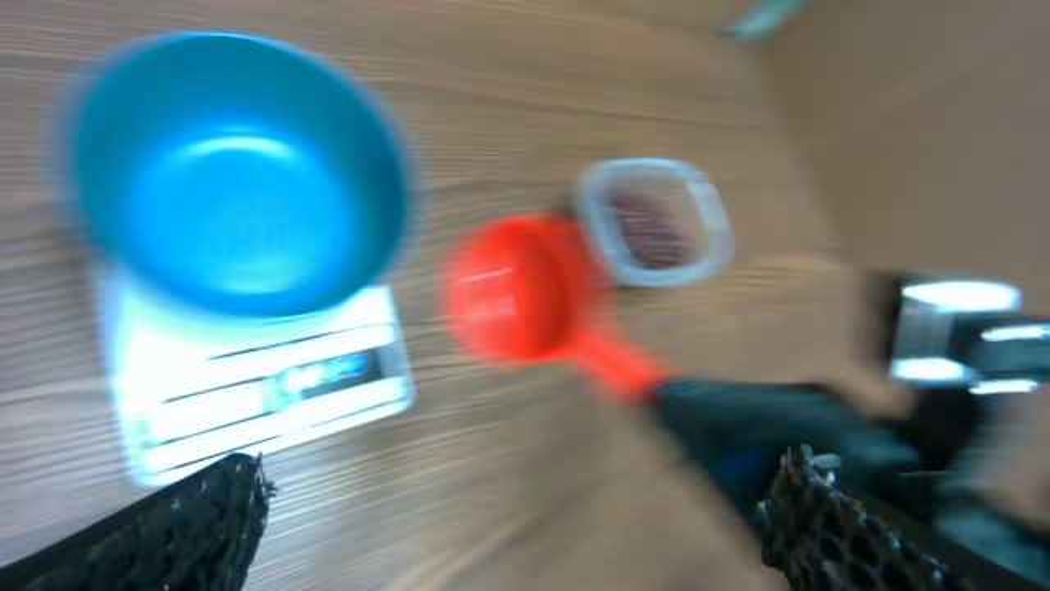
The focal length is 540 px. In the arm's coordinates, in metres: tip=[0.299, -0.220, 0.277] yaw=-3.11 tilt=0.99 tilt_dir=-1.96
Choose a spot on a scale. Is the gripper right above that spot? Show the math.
Scale: pixel (227, 384)
Going straight down, the gripper lands at: (274, 514)
Error right in the picture ≈ -0.041 m
Error up in the picture ≈ 0.069 m
Picture right, in the arm's axes = (cos(yaw), sin(yaw)) = (cos(-3.11), sin(-3.11)) = (-1.000, -0.032)
Picture up, in the arm's axes = (-sin(yaw), cos(yaw)) = (0.032, -1.000)
Move = error right × picture right + error up × picture up = -0.041 × (-1.000, -0.032) + 0.069 × (0.032, -1.000) = (0.043, -0.068) m
Goal = tip + move = (0.299, -0.220) + (0.043, -0.068) = (0.342, -0.288) m
Length of the move = √(0.043² + (-0.068)²) = 0.080 m
Lined up (within 0.02 m)? 0.080 ≥ 0.02, so no
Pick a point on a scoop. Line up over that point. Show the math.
Scoop: pixel (522, 281)
Going straight down, the gripper lands at: (274, 514)
Error right in the picture ≈ 0.062 m
Error up in the picture ≈ 0.097 m
Picture right, in the arm's axes = (cos(yaw), sin(yaw)) = (cos(-3.11), sin(-3.11)) = (-1.000, -0.032)
Picture up, in the arm's axes = (-sin(yaw), cos(yaw)) = (0.032, -1.000)
Move = error right × picture right + error up × picture up = 0.062 × (-1.000, -0.032) + 0.097 × (0.032, -1.000) = (-0.059, -0.099) m
Goal = tip + move = (0.299, -0.220) + (-0.059, -0.099) = (0.240, -0.319) m
Length of the move = √((-0.059)² + (-0.099)²) = 0.115 m
Already lined up (within 0.02 m)? 0.115 ≥ 0.02, so no
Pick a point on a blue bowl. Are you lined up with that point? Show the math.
Blue bowl: pixel (235, 163)
Going straight down, the gripper lands at: (274, 514)
Error right in the picture ≈ -0.066 m
Error up in the picture ≈ 0.202 m
Picture right, in the arm's axes = (cos(yaw), sin(yaw)) = (cos(-3.11), sin(-3.11)) = (-1.000, -0.032)
Picture up, in the arm's axes = (-sin(yaw), cos(yaw)) = (0.032, -1.000)
Move = error right × picture right + error up × picture up = -0.066 × (-1.000, -0.032) + 0.202 × (0.032, -1.000) = (0.072, -0.200) m
Goal = tip + move = (0.299, -0.220) + (0.072, -0.200) = (0.371, -0.420) m
Length of the move = √(0.072² + (-0.200)²) = 0.213 m
Lined up (within 0.02 m)? 0.213 ≥ 0.02, so no
